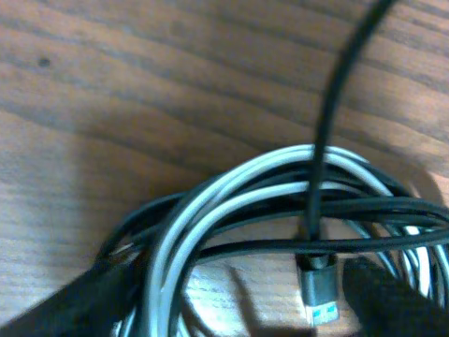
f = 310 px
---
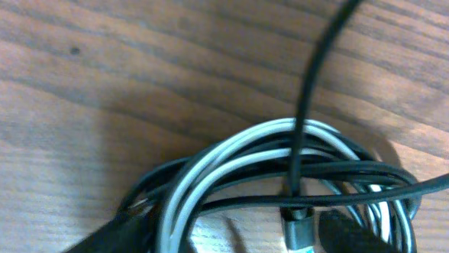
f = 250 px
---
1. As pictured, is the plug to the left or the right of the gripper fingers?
Right
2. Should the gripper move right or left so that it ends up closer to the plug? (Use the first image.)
Right
